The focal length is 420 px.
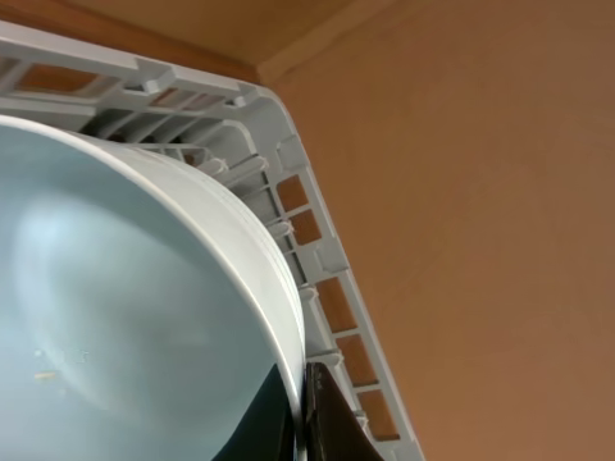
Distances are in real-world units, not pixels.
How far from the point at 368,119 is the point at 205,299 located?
0.42 metres

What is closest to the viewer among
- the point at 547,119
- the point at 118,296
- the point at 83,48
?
the point at 118,296

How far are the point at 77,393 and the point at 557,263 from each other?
0.46m

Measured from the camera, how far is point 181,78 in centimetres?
24.9

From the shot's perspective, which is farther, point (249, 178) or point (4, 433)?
point (249, 178)

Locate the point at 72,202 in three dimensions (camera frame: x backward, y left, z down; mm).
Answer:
(-133, 77, -9)

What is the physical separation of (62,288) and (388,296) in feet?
1.38

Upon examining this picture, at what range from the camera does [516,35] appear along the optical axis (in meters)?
0.43

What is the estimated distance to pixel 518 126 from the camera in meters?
0.44

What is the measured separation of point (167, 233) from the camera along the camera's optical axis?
129 mm

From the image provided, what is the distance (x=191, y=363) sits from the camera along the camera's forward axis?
14.4 cm

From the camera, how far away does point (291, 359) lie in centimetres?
8.2

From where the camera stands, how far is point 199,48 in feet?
1.54

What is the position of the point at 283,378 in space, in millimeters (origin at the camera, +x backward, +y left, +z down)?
(-78, 4, 28)

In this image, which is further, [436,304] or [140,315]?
[436,304]

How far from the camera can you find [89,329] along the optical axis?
14.4cm

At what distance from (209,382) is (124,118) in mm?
196

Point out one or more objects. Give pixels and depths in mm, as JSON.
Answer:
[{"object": "pale blue bowl", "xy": [58, 295], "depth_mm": 141}, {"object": "grey dishwasher rack", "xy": [314, 218], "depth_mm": 361}]
